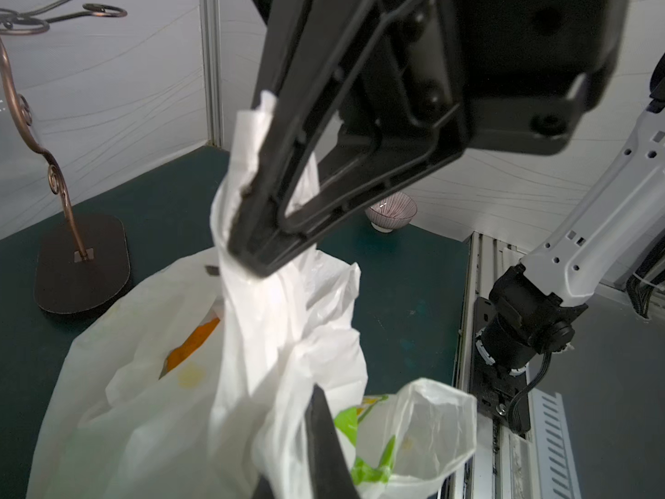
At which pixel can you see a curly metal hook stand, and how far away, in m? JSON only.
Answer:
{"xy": [81, 264], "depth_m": 0.429}

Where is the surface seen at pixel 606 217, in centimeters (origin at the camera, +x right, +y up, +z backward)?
(24.8, 2.9, -30.6)

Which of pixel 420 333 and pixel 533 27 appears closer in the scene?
pixel 533 27

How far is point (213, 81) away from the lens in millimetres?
748

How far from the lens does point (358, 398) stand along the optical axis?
0.390ft

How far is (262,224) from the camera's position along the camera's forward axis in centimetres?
7.5

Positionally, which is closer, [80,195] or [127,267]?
[127,267]

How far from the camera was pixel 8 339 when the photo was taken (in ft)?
1.152

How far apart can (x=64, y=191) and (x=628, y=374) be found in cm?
85.2

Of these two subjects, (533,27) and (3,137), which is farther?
(3,137)

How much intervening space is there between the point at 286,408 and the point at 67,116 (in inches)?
26.03

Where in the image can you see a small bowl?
(390, 211)

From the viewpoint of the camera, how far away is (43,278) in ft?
1.317

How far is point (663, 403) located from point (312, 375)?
62.9 cm

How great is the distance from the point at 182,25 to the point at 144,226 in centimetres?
42.9

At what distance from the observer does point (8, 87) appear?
27.8 centimetres

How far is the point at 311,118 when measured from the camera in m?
0.071

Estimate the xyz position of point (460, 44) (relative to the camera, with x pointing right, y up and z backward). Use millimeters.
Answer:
(33, 51, -82)

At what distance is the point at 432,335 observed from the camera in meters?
0.495
